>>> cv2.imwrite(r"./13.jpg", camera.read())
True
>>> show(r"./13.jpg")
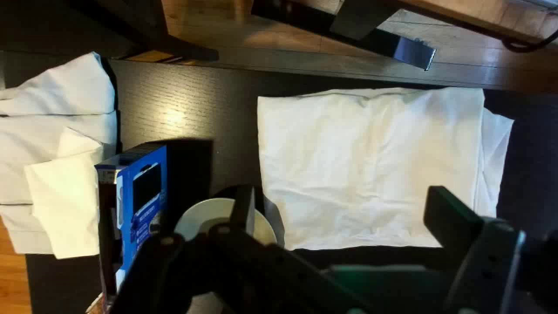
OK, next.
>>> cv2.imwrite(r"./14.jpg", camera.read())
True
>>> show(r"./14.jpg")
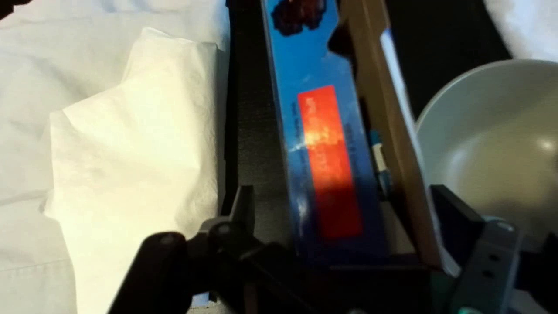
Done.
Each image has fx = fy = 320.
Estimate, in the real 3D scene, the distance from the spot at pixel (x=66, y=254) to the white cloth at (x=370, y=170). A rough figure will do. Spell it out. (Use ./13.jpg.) Five hundred eighteen millimetres
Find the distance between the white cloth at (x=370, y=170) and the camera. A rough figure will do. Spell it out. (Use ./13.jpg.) Four hundred ninety-five millimetres
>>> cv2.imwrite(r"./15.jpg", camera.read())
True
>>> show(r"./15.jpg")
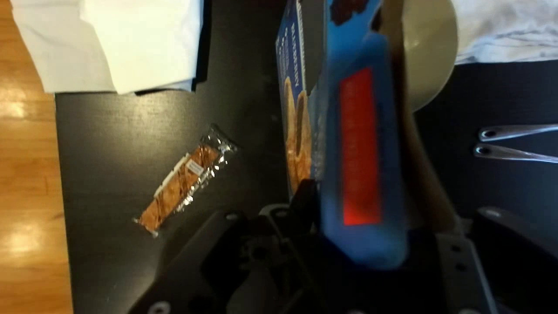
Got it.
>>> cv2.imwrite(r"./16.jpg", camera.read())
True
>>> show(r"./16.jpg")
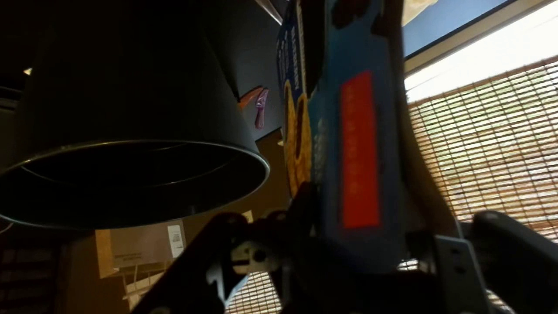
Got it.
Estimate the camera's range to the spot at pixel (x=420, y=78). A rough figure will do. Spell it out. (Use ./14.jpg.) Two hundred seventy millimetres
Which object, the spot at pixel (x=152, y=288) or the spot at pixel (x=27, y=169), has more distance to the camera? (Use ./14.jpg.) The spot at pixel (x=27, y=169)
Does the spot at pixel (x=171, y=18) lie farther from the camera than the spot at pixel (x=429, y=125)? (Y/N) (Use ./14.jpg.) Y
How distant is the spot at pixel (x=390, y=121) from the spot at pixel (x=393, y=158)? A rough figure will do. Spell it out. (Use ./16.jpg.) Twelve millimetres
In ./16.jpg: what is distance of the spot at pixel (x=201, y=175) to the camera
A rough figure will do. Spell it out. Four hundred eighty-one millimetres
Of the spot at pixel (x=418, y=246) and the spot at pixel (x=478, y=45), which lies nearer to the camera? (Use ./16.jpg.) The spot at pixel (x=418, y=246)
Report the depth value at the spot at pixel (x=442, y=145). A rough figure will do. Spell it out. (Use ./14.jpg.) Two hundred twenty-five millimetres
